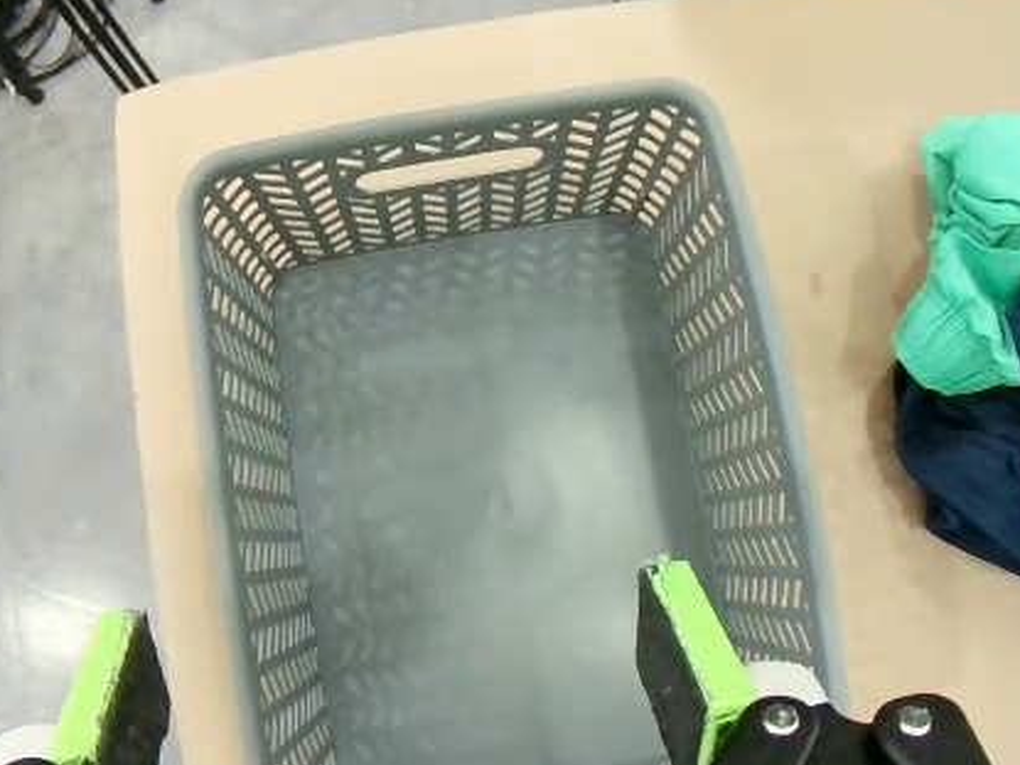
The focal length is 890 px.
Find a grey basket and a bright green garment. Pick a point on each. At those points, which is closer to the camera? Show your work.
Grey basket: at (495, 387), depth: about 44.5 cm
Bright green garment: at (1013, 178), depth: about 34.9 cm
Depths: 34.9 < 44.5
Answer: bright green garment
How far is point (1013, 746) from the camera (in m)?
0.39
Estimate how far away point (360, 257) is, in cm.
46.4
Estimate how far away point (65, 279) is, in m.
1.41
